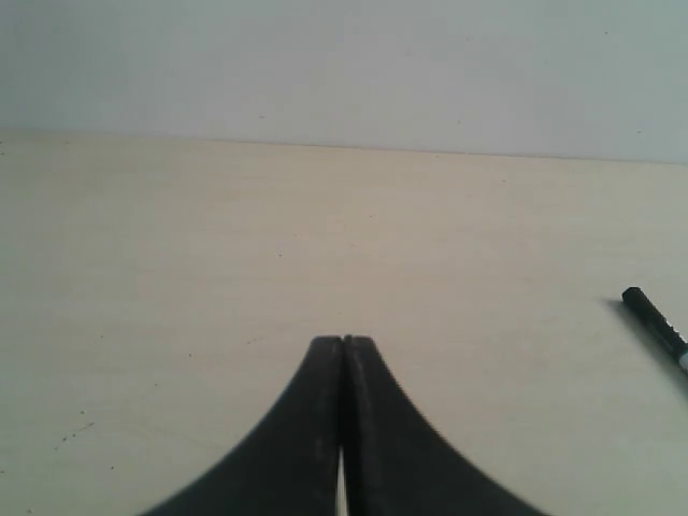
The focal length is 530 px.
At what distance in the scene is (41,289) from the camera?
1.316ft

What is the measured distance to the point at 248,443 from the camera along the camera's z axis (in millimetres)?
75

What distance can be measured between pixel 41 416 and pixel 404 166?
0.465 m

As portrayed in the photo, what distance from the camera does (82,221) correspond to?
0.482 meters

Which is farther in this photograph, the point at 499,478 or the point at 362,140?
the point at 362,140

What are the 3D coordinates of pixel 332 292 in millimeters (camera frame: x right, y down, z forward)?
(-7, 48, 428)

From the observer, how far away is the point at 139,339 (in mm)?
369

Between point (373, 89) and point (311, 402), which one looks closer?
point (311, 402)

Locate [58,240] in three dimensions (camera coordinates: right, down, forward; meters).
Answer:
(-0.242, 0.005, 0.457)

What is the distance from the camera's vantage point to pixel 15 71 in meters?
0.607

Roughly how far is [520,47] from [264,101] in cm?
31.1

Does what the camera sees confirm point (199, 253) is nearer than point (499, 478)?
No

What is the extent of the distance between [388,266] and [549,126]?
0.364 m

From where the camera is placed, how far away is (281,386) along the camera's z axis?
34.5 cm

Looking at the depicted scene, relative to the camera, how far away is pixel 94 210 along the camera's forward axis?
501 millimetres

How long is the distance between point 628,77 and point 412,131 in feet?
0.891

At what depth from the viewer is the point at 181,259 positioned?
17.68 inches

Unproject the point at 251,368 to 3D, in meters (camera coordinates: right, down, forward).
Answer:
(-0.061, 0.090, 0.355)

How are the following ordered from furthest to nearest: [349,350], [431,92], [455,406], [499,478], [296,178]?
[431,92], [296,178], [455,406], [499,478], [349,350]

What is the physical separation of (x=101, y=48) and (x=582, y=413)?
0.592m

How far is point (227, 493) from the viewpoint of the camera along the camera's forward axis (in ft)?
0.203

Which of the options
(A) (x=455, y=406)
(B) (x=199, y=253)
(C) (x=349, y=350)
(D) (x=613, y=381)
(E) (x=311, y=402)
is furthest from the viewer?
(B) (x=199, y=253)

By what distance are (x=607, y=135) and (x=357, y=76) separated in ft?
1.137
